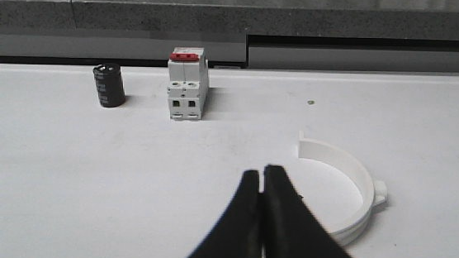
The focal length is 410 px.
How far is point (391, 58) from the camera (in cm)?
58.1
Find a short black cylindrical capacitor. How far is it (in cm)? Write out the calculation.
Location: (107, 73)
Opposite edges: (105, 63), (112, 107)
Size in the image = sqrt((112 - 105)^2 + (107 - 63)^2) = 45 px
Physical size ≈ 5.3 cm
Distance = focal length * physical size / size in the image = 410 * 5.3 / 45 = 48.3 cm
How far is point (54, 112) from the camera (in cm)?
48.0
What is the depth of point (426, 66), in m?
0.587
